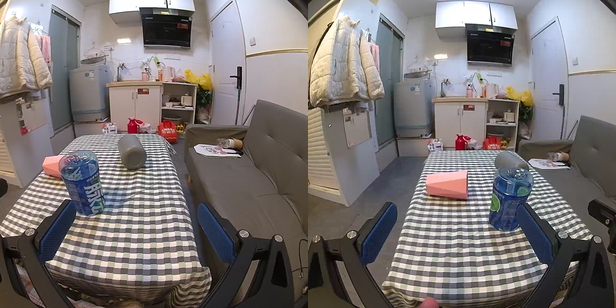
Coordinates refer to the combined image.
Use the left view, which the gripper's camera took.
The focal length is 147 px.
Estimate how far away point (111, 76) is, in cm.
206.3
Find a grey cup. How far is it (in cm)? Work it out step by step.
Pixel: (132, 152)
Opposite edges: (120, 155), (143, 148)
Apparent size = sqrt((143 - 120)^2 + (155 - 148)^2) = 24 px
Real size ≈ 6.6 cm
Distance = focal length * real size / apparent size = 147 * 6.6 / 24 = 40.4 cm
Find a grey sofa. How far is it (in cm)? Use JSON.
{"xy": [256, 178], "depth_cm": 65.5}
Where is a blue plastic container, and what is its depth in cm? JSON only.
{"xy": [83, 182], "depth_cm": 22.4}
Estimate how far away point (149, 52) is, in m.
1.864
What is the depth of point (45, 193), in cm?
30.6
